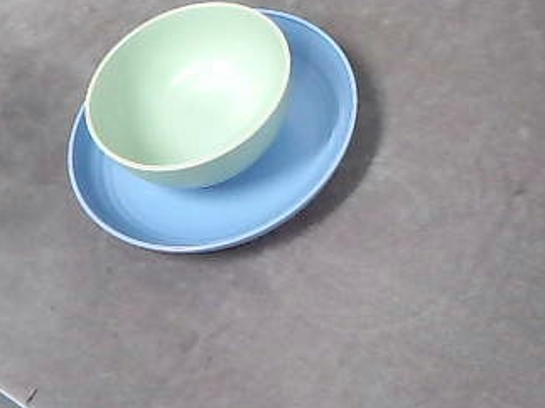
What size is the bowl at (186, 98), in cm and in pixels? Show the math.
Real size ≈ 13.1 cm
Opposite edges: (86, 94), (285, 94)
Size in the image = 285 - 86 = 199 px
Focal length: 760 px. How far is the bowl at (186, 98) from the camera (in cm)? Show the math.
Distance from the camera = focal length × real size / size in the image = 760 × 13.1 / 199 = 50.0 cm
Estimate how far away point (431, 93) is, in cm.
48.9
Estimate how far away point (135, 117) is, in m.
0.52
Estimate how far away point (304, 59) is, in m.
0.52
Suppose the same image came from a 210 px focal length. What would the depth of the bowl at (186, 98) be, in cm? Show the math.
Distance from the camera = focal length × real size / size in the image = 210 × 13.1 / 199 = 13.8 cm
